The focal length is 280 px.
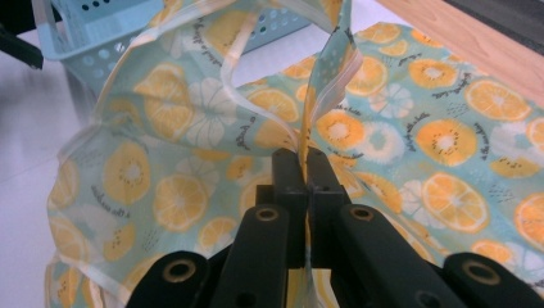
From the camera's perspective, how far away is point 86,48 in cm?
23.8

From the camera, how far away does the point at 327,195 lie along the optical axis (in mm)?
78

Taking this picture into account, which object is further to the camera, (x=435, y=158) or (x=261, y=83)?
(x=261, y=83)

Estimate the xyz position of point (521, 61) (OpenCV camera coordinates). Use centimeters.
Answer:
(28.7, -10.5, 31.8)

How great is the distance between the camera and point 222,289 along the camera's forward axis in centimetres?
4.9

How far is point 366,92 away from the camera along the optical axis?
0.29m

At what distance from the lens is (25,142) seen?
29.7cm

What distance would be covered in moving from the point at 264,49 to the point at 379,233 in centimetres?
31.3

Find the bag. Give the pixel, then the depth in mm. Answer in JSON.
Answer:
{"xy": [410, 148], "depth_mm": 249}

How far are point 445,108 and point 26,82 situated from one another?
48.2cm

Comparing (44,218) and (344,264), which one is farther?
(44,218)

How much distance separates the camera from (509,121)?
24.2 cm

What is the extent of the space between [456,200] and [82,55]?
337 mm

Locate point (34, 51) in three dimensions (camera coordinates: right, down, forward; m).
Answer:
(-0.253, -0.108, 0.296)

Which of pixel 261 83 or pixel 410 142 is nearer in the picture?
pixel 410 142

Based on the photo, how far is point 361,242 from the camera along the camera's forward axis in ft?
0.20

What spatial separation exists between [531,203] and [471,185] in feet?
0.14

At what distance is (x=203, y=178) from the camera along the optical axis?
0.25m
